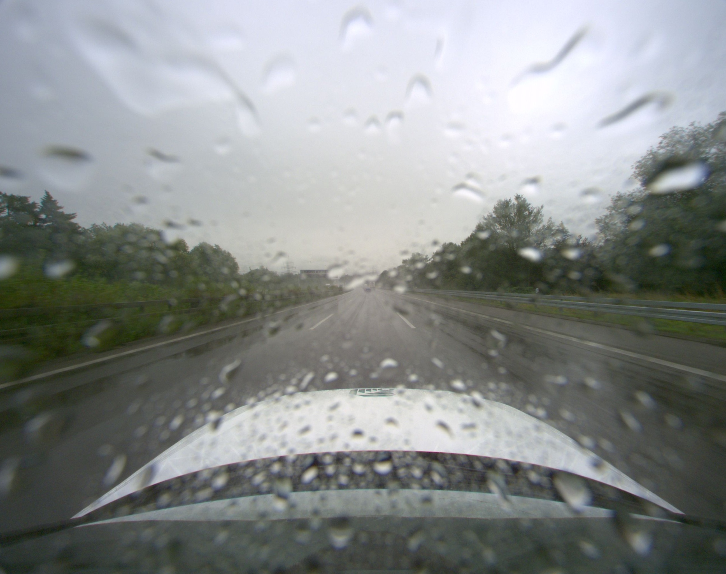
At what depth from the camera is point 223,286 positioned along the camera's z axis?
14021 millimetres

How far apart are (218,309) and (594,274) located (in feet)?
118

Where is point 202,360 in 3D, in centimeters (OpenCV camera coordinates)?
(-736, 328, 1205)

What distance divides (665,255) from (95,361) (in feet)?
89.4

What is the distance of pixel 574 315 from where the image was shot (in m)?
11.4

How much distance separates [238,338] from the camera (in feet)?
52.5

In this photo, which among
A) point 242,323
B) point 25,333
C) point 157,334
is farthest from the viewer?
point 242,323

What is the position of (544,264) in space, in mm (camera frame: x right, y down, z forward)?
(20546, -2345, 31670)

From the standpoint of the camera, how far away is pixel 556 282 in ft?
103

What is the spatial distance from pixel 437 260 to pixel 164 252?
64.4 metres

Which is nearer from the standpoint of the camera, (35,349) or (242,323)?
(35,349)

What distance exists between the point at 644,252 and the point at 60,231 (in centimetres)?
7290

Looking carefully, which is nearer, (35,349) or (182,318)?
(35,349)

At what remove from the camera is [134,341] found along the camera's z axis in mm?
7997

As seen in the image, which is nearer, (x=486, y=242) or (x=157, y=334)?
(x=157, y=334)

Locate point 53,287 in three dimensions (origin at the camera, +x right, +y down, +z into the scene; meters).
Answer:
(-7.55, 0.04, 6.51)

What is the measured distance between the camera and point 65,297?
21.7 feet

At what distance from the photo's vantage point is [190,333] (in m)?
9.66

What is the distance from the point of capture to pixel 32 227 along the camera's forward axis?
41626mm

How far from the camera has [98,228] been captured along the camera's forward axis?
2084 inches

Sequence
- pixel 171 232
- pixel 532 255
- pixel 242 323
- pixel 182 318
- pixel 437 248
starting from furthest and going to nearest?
pixel 437 248 → pixel 171 232 → pixel 532 255 → pixel 242 323 → pixel 182 318

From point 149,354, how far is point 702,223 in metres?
27.0

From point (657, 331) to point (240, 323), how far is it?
48.5ft
